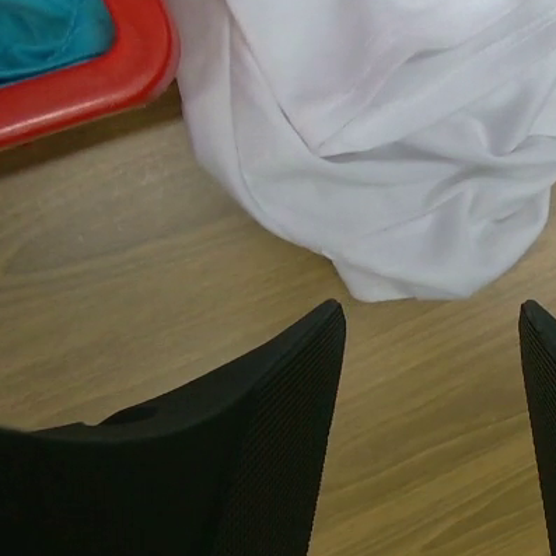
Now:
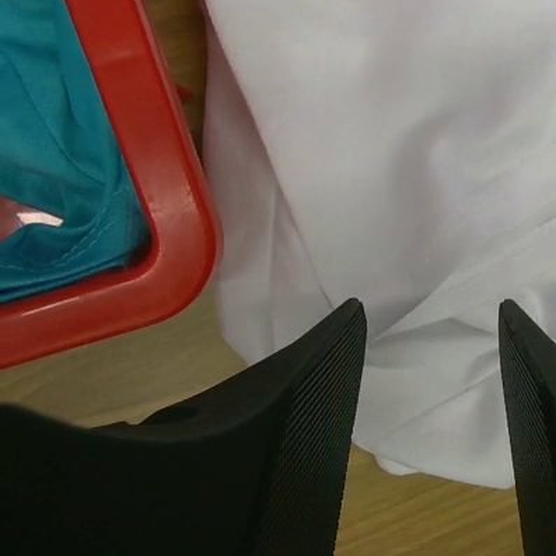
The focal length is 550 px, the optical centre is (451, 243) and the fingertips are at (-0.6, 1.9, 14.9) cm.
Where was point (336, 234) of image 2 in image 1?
[287, 57]
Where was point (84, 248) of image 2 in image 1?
[58, 53]
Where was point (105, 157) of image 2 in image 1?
out of view
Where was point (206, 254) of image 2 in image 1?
[165, 39]
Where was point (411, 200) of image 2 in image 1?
[353, 29]
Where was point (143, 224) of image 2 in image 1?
[109, 32]
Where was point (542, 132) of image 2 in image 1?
out of view
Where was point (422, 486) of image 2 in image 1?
[395, 320]
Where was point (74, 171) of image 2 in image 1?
[42, 0]
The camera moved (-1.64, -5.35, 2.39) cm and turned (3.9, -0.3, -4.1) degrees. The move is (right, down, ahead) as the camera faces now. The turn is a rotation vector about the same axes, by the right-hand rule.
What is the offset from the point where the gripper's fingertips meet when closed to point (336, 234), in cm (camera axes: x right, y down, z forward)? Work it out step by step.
In image 1: (287, 57)
Lens distortion: small
Without the rotation = (287, 57) rotated by (-3.9, 0.3, 4.1) degrees = (306, 87)
Shift in y = 87 - 234 = -147 px
Pixels from centre = 87 - 243 = -156 px
Depth = (focal length × move down - pixels from centre × move ahead) / shift = (550 × (-5.35) - (-156) × 2.39) / (-147) = (-2942.5 - (-372.84)) / (-147) = -2569.66 / (-147) = 17.5 cm
Right of the camera = (x - centre x) × depth / focal length = (336 - 451) × 17.5 / 550 = -3.7 cm
Down from the camera = (y - centre y) × depth / focal length = (234 - 243) × 17.5 / 550 = -0.3 cm
From the fingertips = (right, down, depth) - fingertips = (-3.7, -0.3, 17.5) - (-0.6, 1.9, 14.9) = (-3.1, -2.2, 2.6) cm
Would the fingertips close on that exact spot? no
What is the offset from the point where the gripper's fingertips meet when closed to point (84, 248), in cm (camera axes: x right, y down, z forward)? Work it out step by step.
In image 1: (58, 53)
Lens distortion: small
Without the rotation = (58, 53) rotated by (-3.9, 0.3, 4.1) degrees = (84, 68)
Shift in y = 68 - 248 = -180 px
Pixels from centre = 68 - 243 = -175 px
Depth = (focal length × move down - pixels from centre × move ahead) / shift = (550 × (-5.35) - (-175) × 2.39) / (-180) = (-2942.5 - (-418.25)) / (-180) = -2524.25 / (-180) = 14.0 cm
Right of the camera ≈ -9.5 cm
Down from the camera ≈ 0.1 cm
From the fingertips = (right, down, depth) - fingertips = (-9.5, 0.1, 14.0) - (-0.6, 1.9, 14.9) = (-8.9, -1.8, -0.9) cm
Would the fingertips close on that exact spot? no
